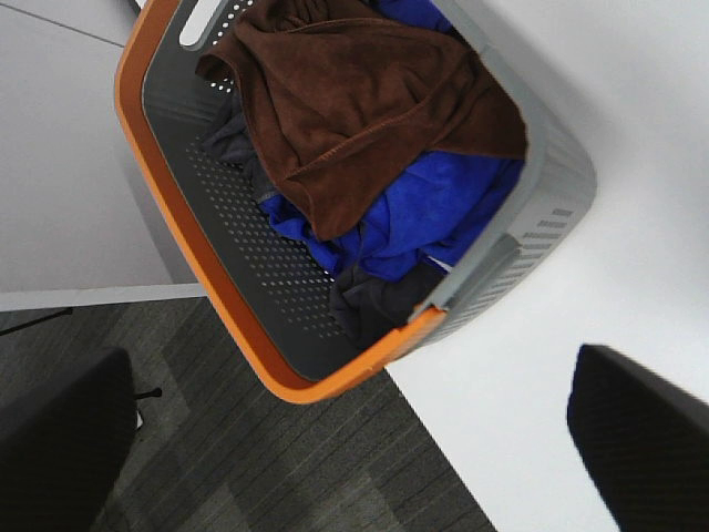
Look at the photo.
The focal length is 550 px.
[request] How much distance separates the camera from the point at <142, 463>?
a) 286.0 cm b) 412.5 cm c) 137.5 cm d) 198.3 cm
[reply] d
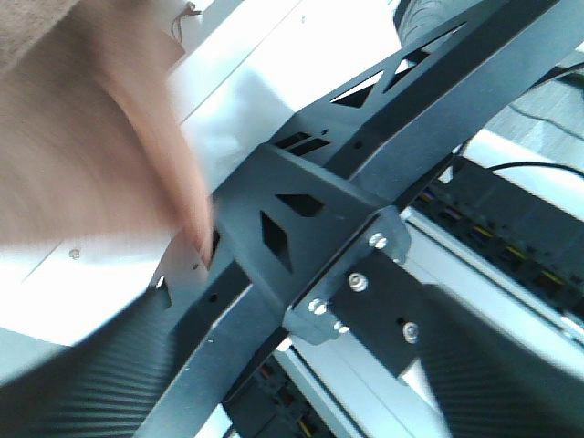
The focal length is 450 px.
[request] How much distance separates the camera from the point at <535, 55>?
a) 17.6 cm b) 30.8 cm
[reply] b
